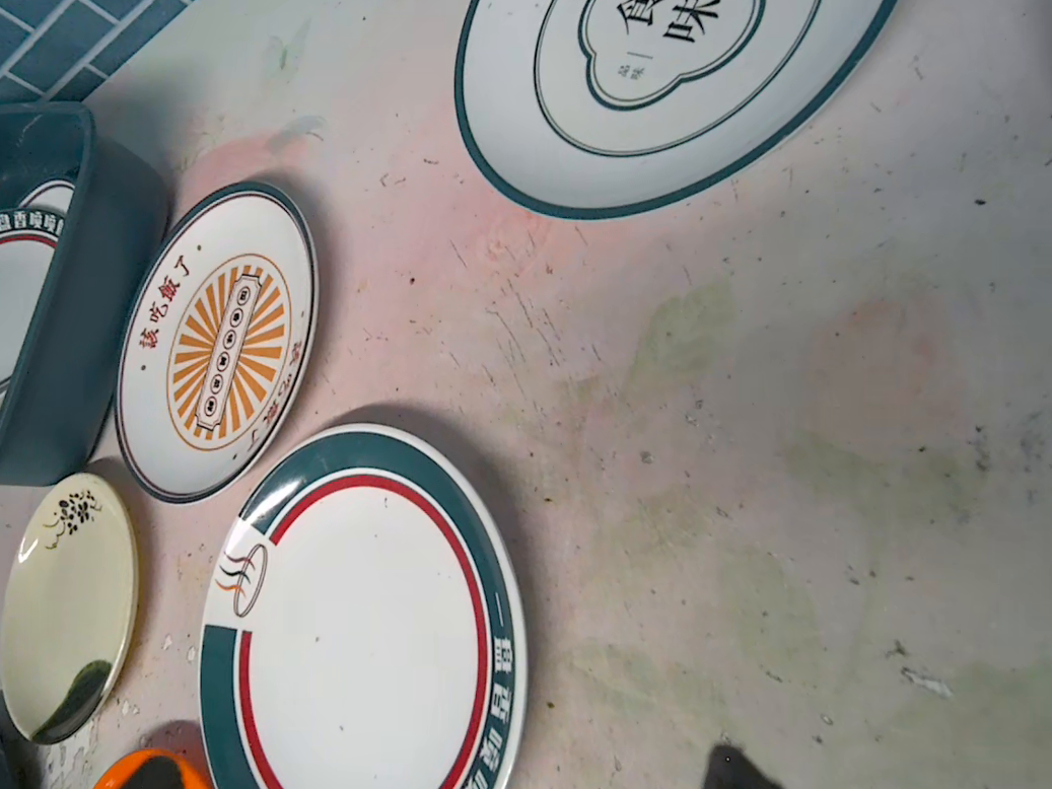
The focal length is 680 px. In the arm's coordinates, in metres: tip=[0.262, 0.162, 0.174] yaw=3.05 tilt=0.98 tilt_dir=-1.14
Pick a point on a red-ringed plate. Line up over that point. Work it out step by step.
Red-ringed plate: pixel (366, 664)
Where the gripper would land: (733, 707)
Gap right in the picture ≈ -0.153 m
Gap up in the picture ≈ 0.011 m
Picture right, in the arm's axes = (cos(yaw), sin(yaw)) = (cos(3.05), sin(3.05)) = (-0.996, 0.091)
Picture up, in the arm's axes = (-sin(yaw), cos(yaw)) = (-0.091, -0.996)
Move = gap right · picture right + gap up · picture up = -0.153 · (-0.996, 0.091) + 0.011 · (-0.091, -0.996) = (0.151, -0.025) m
New position = tip + move = (0.262, 0.162) + (0.151, -0.025) = (0.413, 0.137) m
Distance to move = √(0.151² + (-0.025)²) = 0.153 m
Lined up to begin with (within 0.02 m)? 0.153 ≥ 0.02, so no
